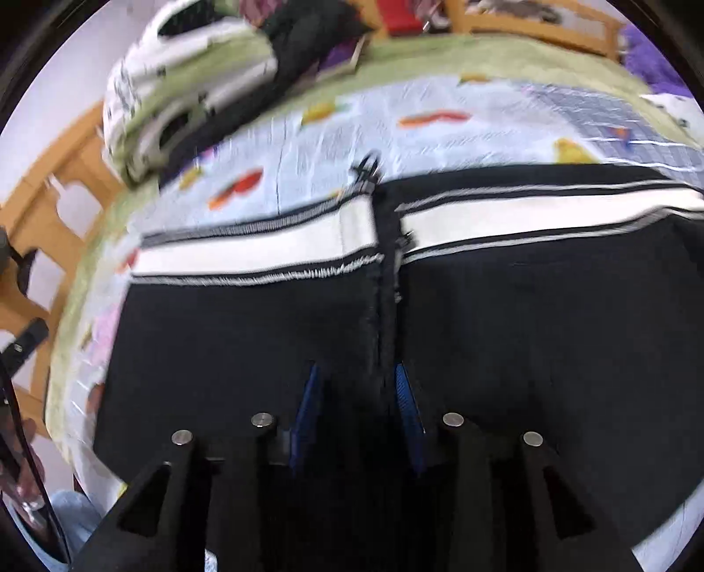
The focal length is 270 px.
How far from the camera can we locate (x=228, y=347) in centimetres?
16.1

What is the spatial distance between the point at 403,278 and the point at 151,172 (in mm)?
840

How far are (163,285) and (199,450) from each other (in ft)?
0.635

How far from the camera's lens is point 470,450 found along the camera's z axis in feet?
0.213

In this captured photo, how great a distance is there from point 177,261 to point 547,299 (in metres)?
0.272

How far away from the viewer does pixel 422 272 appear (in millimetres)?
149

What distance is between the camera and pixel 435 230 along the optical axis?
156 millimetres

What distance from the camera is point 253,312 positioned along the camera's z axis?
6.52 inches

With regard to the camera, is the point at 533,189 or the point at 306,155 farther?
the point at 306,155

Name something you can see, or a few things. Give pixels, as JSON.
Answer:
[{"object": "pants", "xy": [528, 335]}]

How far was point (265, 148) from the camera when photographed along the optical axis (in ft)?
1.051

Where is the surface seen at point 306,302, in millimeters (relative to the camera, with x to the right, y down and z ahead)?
(-30, 2, 158)

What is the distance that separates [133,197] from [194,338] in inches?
28.66

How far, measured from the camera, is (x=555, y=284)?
12.2cm

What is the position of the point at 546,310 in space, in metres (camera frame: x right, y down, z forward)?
(0.100, 0.006, 0.118)

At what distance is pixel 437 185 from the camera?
16.6 centimetres

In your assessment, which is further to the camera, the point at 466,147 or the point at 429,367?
the point at 466,147

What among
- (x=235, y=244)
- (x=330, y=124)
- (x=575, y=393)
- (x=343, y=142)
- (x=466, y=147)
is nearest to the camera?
(x=575, y=393)
